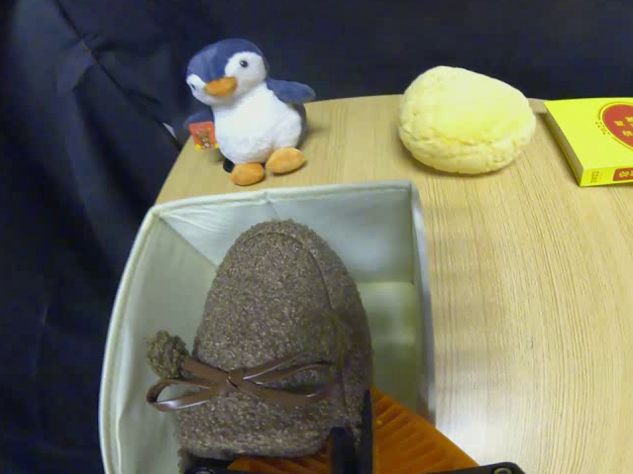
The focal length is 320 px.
1. Tell me the distance from the viewpoint to the open white storage box near (132, 327).
1) 11 inches 2) 7 inches
2
2. Can you estimate how far the wooden table near (582, 317) is from the penguin plush toy near (246, 109)?
1) 29 inches 2) 8 inches 3) 19 inches 4) 12 inches
3
3. The spot at (420, 465) further away than the yellow bun-shaped cushion near (466, 121)?
1) Yes 2) No
2
4. If I'm looking through this camera, how far away is the wooden table near (582, 317)?
1) 19 inches 2) 73 inches 3) 10 inches 4) 37 inches
3
5. Estimate the distance from the camera to the brown fuzzy shoe near (277, 327).
1) 5 inches 2) 8 inches
1
